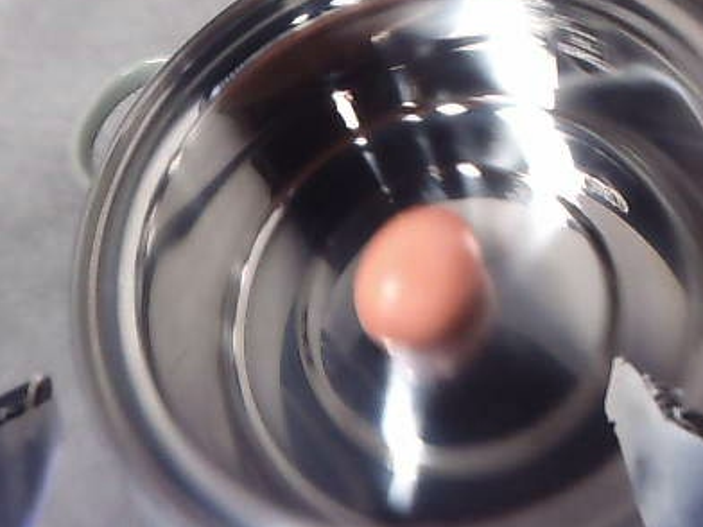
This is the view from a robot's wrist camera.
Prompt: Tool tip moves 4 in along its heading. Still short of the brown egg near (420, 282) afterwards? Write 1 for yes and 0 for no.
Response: 1

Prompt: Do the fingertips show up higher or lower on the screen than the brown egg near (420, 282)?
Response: lower

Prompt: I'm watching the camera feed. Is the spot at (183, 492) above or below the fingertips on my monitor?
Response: below

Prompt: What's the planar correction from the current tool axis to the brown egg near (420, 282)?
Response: right 1.1 in, down 1.9 in

